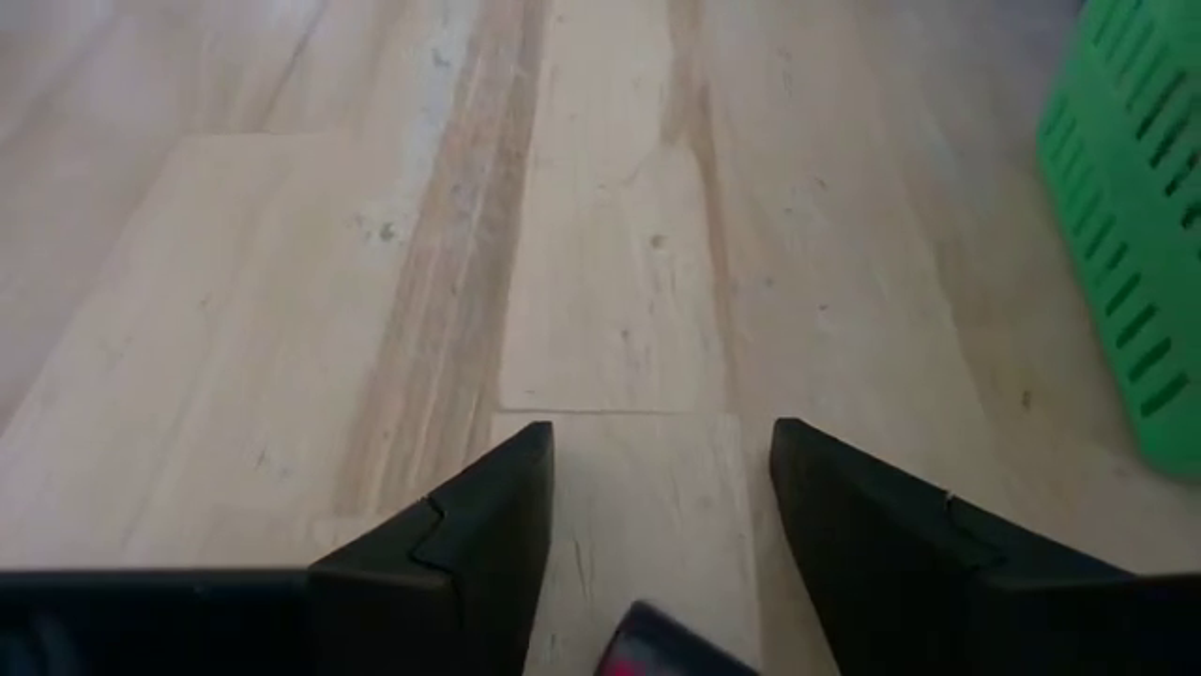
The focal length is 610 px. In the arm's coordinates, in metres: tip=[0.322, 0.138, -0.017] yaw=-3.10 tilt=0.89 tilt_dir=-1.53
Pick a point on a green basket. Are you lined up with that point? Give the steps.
Green basket: pixel (1119, 130)
Where the gripper would land if lowered vertically: (657, 464)
Error right in the picture: about 0.102 m
Error up in the picture: about 0.066 m
Picture right, in the arm's axes = (cos(yaw), sin(yaw)) = (cos(-3.10), sin(-3.10)) = (-0.999, -0.042)
Picture up, in the arm's axes = (-sin(yaw), cos(yaw)) = (0.042, -0.999)
Move = error right * picture right + error up * picture up = 0.102 * (-0.999, -0.042) + 0.066 * (0.042, -0.999) = (-0.099, -0.070) m
Goal = tip + move = (0.322, 0.138) + (-0.099, -0.070) = (0.223, 0.068) m
Distance to move = sqrt((-0.099)^2 + (-0.070)^2) = 0.121 m
Lined up (within 0.02 m)? 0.121 >= 0.02, so no
